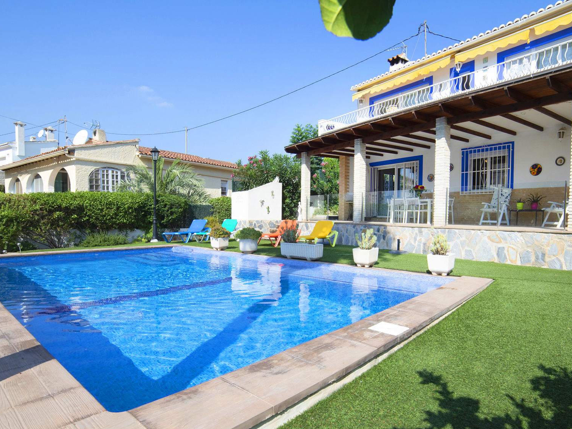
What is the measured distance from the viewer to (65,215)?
1570cm

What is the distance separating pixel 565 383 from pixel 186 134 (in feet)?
158

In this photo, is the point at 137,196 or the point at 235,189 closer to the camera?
the point at 137,196

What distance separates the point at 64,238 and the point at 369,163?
14.0 m

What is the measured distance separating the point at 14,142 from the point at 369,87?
37.1 metres

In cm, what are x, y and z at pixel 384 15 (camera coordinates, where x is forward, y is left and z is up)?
(60, -15, 30)

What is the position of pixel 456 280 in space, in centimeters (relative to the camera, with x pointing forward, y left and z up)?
(742, -344, -134)

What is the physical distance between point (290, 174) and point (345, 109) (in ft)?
17.0

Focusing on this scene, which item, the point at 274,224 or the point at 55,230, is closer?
the point at 55,230

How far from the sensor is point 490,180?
1446 centimetres

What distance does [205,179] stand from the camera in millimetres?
26787

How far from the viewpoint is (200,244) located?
655 inches

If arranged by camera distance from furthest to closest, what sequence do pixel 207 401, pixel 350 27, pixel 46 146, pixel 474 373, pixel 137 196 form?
pixel 46 146
pixel 137 196
pixel 474 373
pixel 207 401
pixel 350 27

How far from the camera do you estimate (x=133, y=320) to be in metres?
6.49

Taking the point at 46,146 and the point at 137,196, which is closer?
the point at 137,196

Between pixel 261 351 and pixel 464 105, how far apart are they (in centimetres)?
987

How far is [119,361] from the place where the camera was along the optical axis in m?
5.08

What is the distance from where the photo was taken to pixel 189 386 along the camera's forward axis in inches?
176

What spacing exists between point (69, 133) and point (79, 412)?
5213 cm

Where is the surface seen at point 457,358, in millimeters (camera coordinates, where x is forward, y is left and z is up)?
(3824, -1817, -1526)

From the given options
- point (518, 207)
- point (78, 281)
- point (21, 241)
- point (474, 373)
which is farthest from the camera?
point (21, 241)

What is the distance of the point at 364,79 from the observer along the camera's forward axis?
2076cm

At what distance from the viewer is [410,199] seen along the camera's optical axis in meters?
14.0
